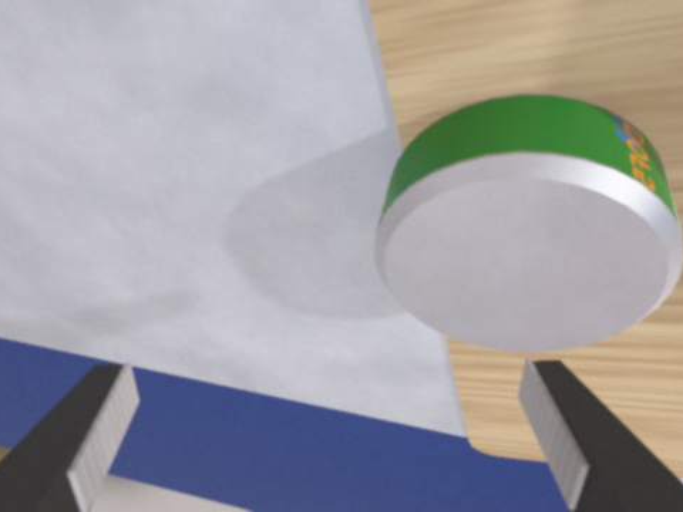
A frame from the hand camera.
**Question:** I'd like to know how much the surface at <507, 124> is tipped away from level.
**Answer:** Around 90°.

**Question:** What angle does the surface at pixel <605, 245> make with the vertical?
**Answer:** Around 90°.

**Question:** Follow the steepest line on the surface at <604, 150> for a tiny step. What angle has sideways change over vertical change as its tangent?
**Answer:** Around 0°.

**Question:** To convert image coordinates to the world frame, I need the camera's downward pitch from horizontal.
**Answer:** Around 39°.

